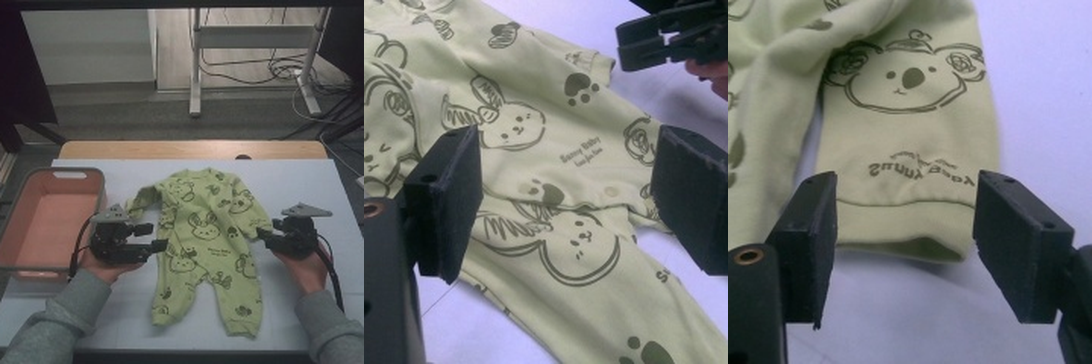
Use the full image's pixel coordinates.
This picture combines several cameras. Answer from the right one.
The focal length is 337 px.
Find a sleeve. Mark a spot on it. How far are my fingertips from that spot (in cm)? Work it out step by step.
Where the fingertips would meet: at (901, 197), depth ≈ 11.2 cm
Sleeve: at (912, 149), depth ≈ 16.1 cm
Ahead = object depth − fingertip depth = 16.1 − 11.2 = 4.9 cm
Right of the fingertips ≈ 0.9 cm
Down from the fingertips ≈ -2.1 cm
Total distance = √(ahead² + right² + down²) = √(4.9² + 0.9² + (-2.1)²) = 5.4 cm
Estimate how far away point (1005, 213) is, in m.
0.082
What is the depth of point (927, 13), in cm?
21.0
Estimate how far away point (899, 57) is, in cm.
19.6
